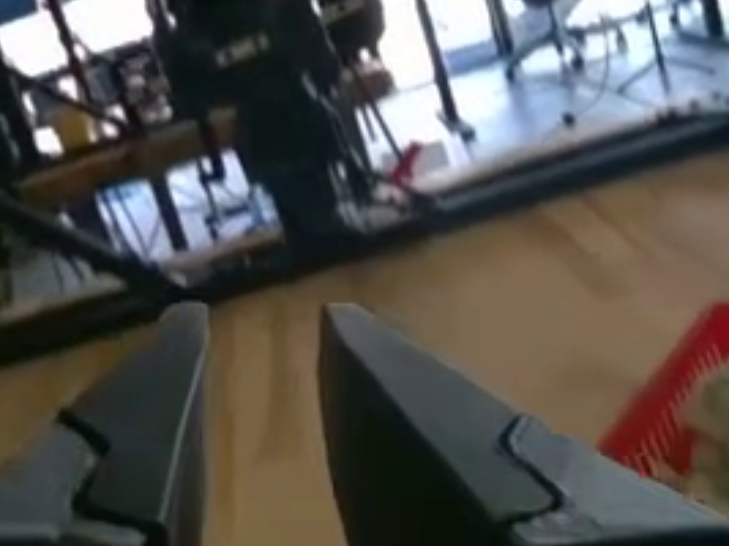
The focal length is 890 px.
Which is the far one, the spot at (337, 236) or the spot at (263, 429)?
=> The spot at (337, 236) is the farther one.
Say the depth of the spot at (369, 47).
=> Looks like 58.6 centimetres.
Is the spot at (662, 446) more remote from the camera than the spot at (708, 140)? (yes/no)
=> No.
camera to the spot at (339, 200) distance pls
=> That's 78.3 centimetres.
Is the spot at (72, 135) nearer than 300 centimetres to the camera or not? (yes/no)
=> Yes.
